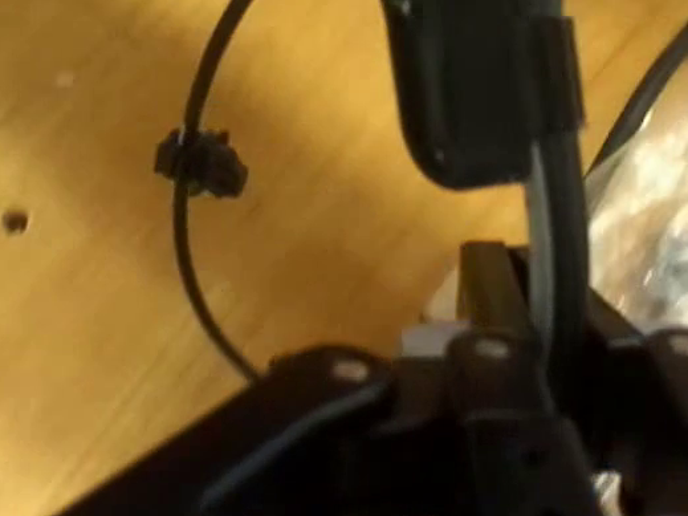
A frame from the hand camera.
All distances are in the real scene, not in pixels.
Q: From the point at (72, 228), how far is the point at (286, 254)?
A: 7.6 cm
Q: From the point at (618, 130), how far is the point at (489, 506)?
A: 29.4 cm
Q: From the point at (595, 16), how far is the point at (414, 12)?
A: 24.3 cm
